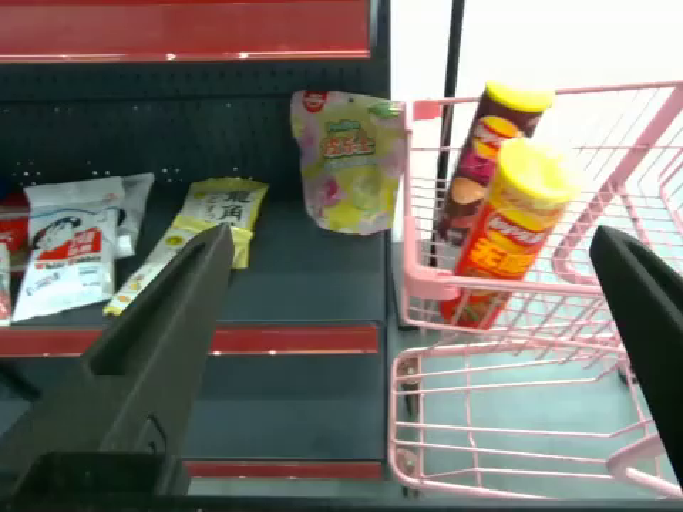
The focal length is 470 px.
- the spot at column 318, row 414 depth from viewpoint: 94.7 cm
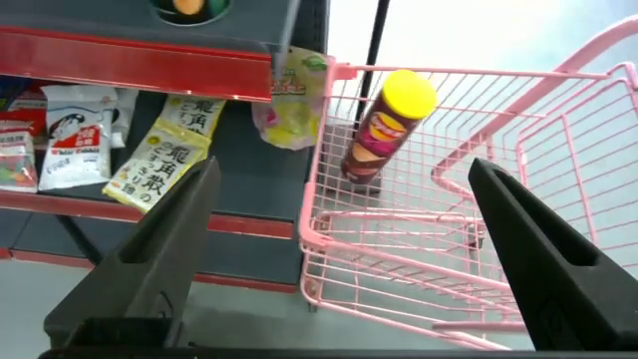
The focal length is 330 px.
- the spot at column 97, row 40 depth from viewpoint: 25.7 cm
